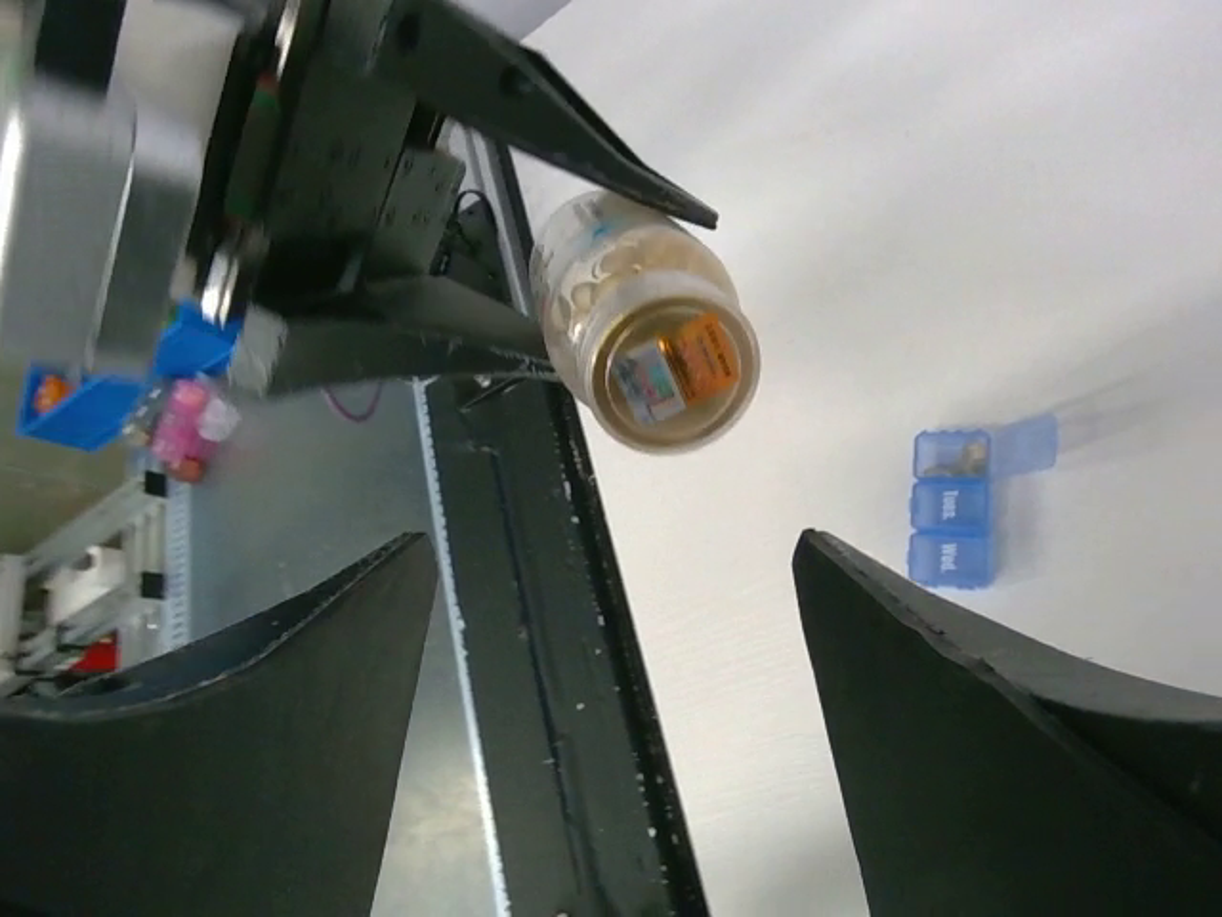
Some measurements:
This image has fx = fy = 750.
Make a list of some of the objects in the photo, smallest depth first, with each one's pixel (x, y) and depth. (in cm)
1. blue plastic pill organizer: [951, 545], 39.0 cm
2. blue plastic bin: [934, 560], 39.2 cm
3. blue plastic bin: [948, 505], 39.7 cm
4. pink plastic bottle: [195, 419], 79.0 cm
5. blue plastic bin: [96, 413], 82.5 cm

